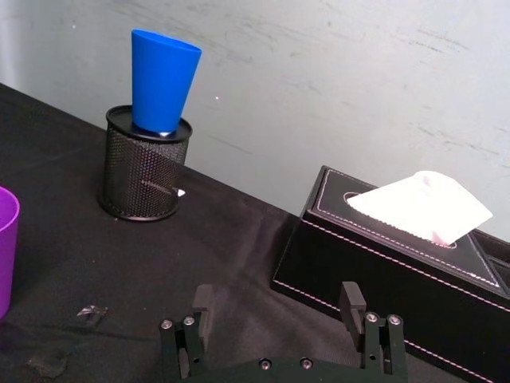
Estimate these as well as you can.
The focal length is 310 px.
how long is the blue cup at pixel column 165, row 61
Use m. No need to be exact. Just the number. 0.09
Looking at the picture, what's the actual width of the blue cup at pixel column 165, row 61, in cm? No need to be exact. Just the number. 5
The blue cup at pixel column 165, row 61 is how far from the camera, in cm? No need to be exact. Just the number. 26
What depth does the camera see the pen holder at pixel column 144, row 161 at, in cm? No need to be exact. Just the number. 29
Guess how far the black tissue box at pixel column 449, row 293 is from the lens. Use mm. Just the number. 252
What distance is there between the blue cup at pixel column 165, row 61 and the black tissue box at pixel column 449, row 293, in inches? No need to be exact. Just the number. 12
